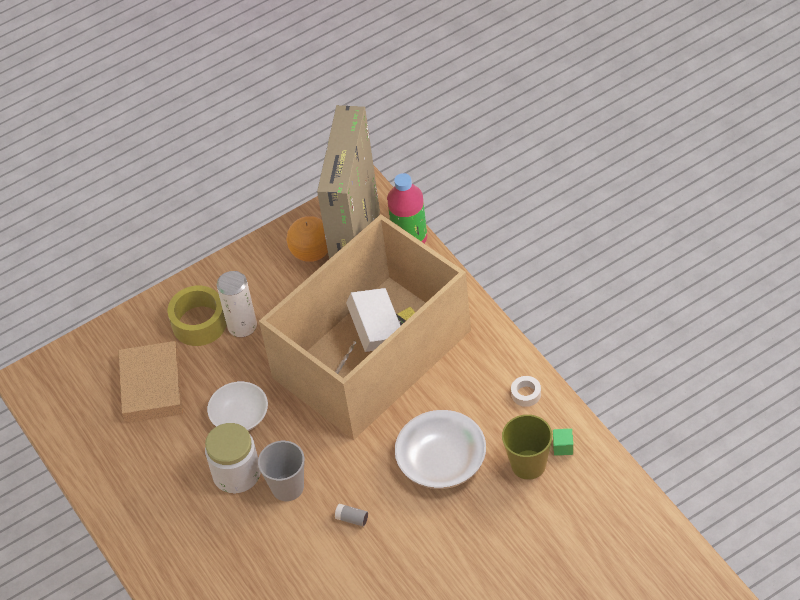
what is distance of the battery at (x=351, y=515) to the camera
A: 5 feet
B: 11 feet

B

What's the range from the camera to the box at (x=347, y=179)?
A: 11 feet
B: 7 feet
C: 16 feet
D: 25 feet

A

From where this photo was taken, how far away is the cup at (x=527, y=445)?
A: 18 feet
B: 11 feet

B

